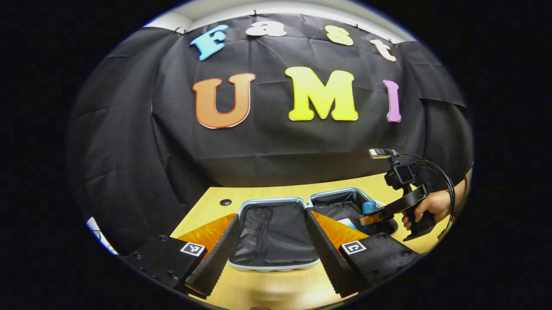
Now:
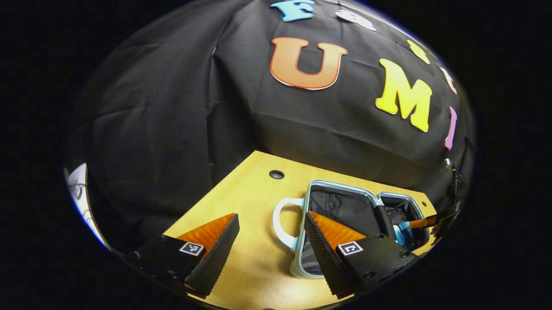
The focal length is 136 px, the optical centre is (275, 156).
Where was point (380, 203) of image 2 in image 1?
[309, 205]
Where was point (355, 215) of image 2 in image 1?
[289, 221]
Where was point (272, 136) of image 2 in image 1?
[216, 172]
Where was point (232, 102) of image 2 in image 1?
[178, 152]
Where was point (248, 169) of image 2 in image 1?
[204, 204]
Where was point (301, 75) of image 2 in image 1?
[221, 115]
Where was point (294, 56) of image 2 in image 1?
[212, 99]
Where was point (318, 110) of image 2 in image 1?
[241, 142]
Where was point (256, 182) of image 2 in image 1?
[211, 212]
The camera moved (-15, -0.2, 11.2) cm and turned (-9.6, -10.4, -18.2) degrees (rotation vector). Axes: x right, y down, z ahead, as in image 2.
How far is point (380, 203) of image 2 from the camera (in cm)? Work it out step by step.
In image 1: (309, 205)
Lens distortion: too large to triangulate
Depth ~ 26.3 cm
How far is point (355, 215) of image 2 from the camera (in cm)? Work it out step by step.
In image 1: (289, 221)
Lens distortion: too large to triangulate
Depth ~ 25.9 cm
